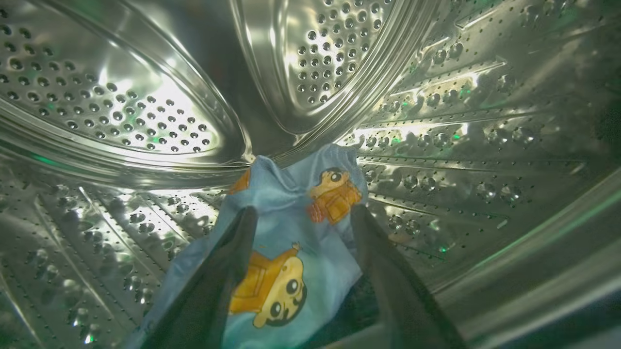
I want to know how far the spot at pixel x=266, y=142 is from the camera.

0.351 meters

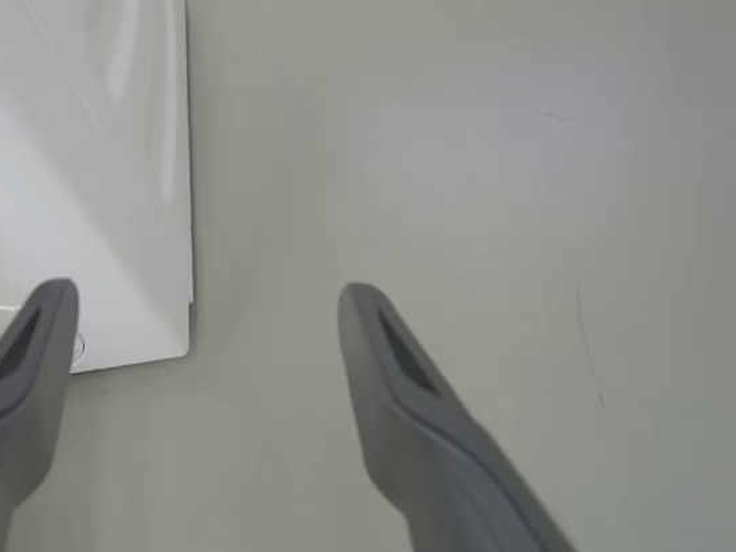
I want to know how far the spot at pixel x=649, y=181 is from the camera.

0.464 meters

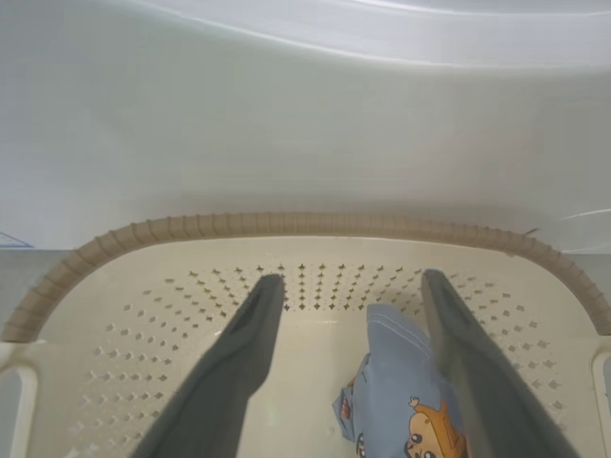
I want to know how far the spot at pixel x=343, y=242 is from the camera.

0.194 meters

